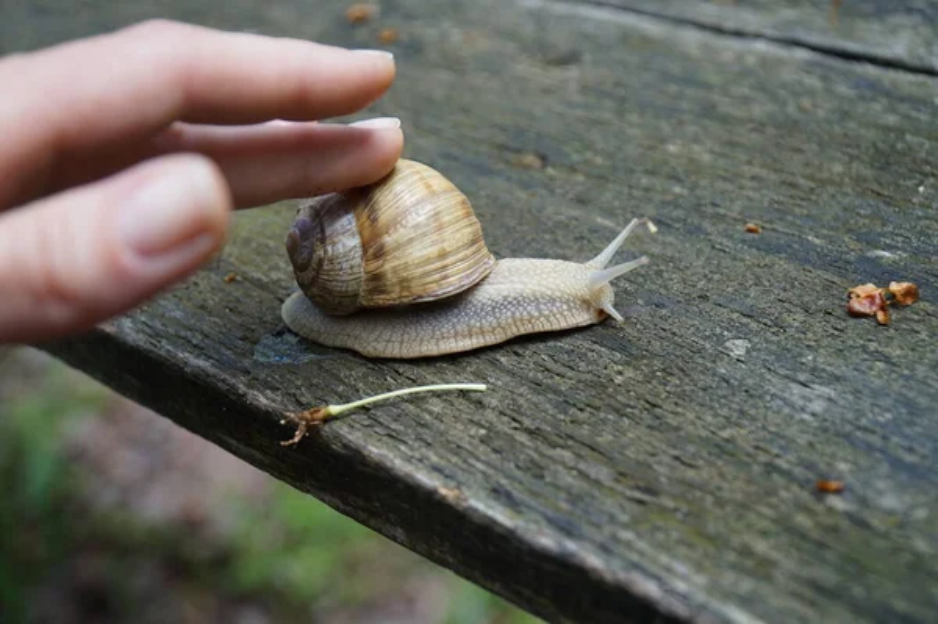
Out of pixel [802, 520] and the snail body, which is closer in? Pixel [802, 520]
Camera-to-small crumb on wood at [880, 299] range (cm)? 24 cm
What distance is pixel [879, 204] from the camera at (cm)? 27 cm
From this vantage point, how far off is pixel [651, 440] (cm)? 22 cm
